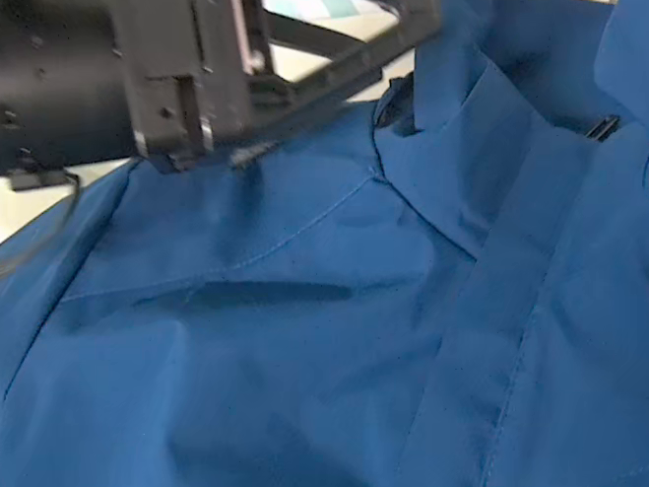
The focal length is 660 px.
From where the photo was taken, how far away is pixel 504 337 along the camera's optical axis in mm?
225

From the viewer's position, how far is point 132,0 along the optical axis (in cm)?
20.3

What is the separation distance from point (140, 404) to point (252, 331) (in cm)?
4.8

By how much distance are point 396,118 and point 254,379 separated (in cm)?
11.4

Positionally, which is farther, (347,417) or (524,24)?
(524,24)

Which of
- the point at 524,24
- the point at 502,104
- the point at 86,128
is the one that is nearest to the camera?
the point at 86,128

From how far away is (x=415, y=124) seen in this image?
0.268 meters

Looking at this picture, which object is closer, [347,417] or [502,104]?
[347,417]

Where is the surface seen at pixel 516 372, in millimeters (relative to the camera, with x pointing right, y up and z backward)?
(66, -40, -215)

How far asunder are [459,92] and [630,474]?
14.9cm

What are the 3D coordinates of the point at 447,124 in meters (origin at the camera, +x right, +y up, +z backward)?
(0.050, 0.043, -0.257)

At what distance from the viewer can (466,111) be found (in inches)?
10.10

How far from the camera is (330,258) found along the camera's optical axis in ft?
0.871

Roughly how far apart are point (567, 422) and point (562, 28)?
175 millimetres

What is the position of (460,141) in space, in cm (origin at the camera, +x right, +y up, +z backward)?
(5.4, 3.7, -25.4)

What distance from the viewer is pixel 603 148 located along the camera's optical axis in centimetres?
23.9

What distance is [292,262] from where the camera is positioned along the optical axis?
0.886 feet

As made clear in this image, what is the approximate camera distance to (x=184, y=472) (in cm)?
23.1

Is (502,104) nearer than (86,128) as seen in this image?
No

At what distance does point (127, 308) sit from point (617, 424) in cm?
19.5

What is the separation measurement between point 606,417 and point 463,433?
0.049 metres

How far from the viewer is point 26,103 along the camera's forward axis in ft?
0.709

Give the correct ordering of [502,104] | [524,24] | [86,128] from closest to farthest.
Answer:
[86,128] < [502,104] < [524,24]
